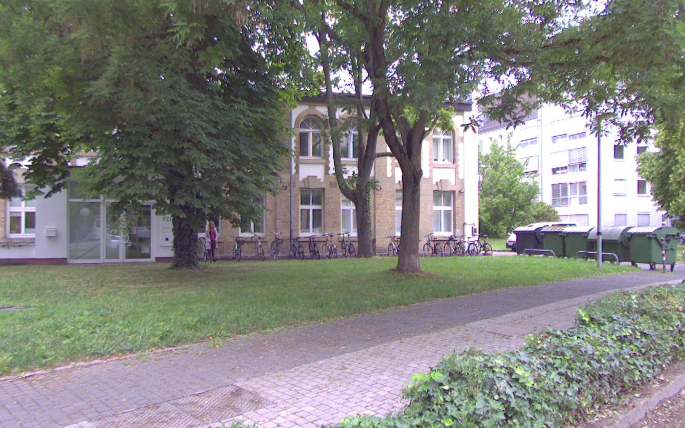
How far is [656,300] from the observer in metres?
5.58

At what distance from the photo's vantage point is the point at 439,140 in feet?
91.9

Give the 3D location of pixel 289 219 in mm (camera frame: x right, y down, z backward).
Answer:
(-2529, 248, -24730)

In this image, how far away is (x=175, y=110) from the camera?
10007mm

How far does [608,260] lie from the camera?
1896 centimetres

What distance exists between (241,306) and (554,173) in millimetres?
51892

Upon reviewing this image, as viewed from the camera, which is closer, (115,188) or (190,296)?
(190,296)

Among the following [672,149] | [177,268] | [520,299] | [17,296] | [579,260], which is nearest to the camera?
[520,299]

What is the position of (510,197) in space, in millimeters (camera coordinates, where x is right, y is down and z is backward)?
(13003, -1209, -41778)

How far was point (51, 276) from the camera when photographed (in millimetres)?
13858

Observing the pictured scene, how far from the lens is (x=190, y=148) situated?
10260 millimetres

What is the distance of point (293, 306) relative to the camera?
331 inches

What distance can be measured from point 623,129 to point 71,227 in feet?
67.1

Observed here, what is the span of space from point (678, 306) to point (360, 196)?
14917mm

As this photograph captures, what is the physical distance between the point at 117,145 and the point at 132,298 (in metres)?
3.02

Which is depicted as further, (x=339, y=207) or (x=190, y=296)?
(x=339, y=207)

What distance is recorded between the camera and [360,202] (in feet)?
65.4

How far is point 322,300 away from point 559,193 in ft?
164

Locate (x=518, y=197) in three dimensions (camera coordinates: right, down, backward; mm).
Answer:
(13879, -1282, -42602)

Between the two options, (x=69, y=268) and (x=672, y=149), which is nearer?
(x=69, y=268)

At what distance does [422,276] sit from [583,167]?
148 feet

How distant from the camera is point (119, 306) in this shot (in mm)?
8158

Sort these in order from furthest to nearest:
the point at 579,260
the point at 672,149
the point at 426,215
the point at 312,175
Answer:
the point at 672,149
the point at 426,215
the point at 312,175
the point at 579,260
